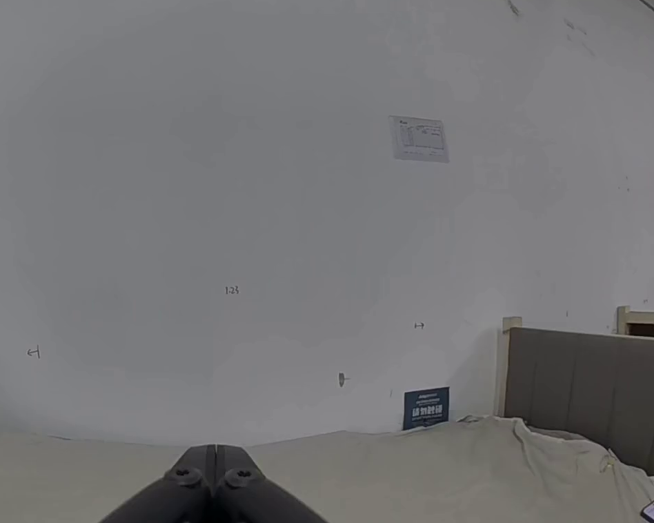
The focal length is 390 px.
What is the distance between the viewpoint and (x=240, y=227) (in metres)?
1.16

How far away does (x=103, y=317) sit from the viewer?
102.3cm

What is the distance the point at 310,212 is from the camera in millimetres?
1224

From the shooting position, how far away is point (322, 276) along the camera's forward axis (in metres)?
1.22

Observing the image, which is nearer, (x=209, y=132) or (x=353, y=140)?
(x=209, y=132)

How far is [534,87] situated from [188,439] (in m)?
1.97

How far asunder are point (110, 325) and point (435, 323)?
1049 mm

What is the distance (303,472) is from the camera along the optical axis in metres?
0.87

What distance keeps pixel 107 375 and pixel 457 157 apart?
55.18 inches

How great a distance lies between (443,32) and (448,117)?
41.4 centimetres

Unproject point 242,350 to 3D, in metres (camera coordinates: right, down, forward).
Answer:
(-0.246, 0.266, 1.126)

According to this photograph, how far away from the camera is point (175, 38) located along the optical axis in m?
1.16

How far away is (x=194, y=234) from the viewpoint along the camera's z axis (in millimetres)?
1120

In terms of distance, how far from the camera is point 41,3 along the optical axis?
1.04m

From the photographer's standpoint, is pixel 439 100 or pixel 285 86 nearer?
pixel 285 86

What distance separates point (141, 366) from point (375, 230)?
0.85 metres

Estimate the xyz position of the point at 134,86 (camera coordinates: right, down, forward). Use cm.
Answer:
(-60.7, -60.1, 110.9)

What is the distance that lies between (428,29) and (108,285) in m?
1.56

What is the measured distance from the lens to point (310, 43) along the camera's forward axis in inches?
50.79

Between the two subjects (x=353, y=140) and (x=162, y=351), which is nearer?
(x=162, y=351)

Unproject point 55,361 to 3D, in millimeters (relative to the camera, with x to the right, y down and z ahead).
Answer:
(-816, 311, 964)
